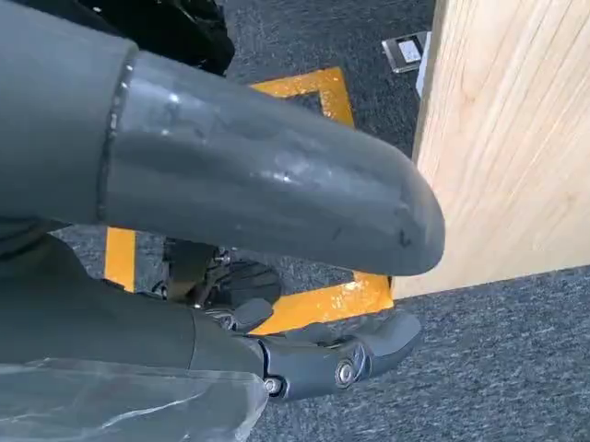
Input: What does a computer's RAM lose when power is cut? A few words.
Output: Its stored data
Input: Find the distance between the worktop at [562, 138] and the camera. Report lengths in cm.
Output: 31.4
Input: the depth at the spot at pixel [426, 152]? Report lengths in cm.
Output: 31.0
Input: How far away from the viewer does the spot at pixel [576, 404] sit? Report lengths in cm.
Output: 56.8
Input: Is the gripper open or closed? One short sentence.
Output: The gripper looks open, with a gap between its grey fingers.
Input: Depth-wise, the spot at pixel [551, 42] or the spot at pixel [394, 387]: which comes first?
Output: spot at pixel [551, 42]
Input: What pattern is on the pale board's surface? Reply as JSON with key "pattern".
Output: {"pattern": "wood grain"}
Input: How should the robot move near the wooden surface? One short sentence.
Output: It should move slowly and keep its fingers clear of the wooden edge to avoid bumping it.
